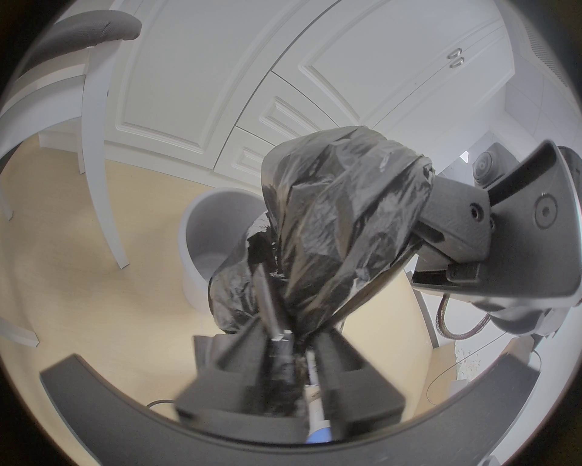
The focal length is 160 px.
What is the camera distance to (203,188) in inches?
21.08

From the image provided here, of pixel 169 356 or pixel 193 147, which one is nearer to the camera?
pixel 169 356

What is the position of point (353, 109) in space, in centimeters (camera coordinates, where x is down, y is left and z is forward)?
(-40.7, -20.8, 41.1)

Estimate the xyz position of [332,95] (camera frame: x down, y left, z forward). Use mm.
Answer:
(-410, -126, 365)

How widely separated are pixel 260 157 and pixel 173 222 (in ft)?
1.15

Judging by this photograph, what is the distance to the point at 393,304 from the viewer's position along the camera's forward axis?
3.458 feet

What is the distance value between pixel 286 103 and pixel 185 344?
2.186ft

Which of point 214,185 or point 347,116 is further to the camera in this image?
point 214,185

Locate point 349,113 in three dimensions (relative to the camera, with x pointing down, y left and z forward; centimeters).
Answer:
(-39.6, -19.4, 42.1)

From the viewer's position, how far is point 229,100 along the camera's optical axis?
32.3cm

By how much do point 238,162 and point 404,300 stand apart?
70.53 inches

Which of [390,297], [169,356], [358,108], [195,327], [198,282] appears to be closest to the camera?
[198,282]

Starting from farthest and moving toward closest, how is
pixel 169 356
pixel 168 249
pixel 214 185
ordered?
pixel 214 185 → pixel 168 249 → pixel 169 356

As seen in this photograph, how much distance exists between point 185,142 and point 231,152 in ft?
0.50

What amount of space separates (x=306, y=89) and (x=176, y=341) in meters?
0.71

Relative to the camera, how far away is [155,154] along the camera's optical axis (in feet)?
1.23

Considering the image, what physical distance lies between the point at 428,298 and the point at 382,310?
1.36 metres

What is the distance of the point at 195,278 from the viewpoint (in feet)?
0.53

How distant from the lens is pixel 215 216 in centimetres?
30.1

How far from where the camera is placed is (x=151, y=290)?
277 mm

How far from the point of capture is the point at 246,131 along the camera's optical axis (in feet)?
1.37

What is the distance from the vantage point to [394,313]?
97.9 centimetres

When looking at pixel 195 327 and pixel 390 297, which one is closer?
pixel 195 327
